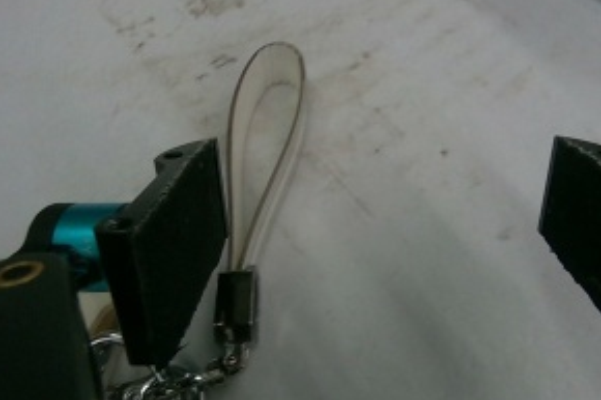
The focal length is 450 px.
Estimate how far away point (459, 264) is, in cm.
12.5
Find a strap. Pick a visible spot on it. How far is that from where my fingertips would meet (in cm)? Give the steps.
Where the fingertips would meet: at (383, 216), depth: about 11.2 cm
Strap: at (276, 69), depth: about 15.6 cm
Ahead = object depth - fingertip depth = 15.6 - 11.2 = 4.4 cm
Right of the fingertips: about -3.3 cm
Down from the fingertips: about -4.8 cm
Total distance = sqrt(ahead^2 + right^2 + down^2) = sqrt(4.4^2 + (-3.3)^2 + (-4.8)^2) = 7.3 cm
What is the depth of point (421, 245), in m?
0.127
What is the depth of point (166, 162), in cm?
9.0
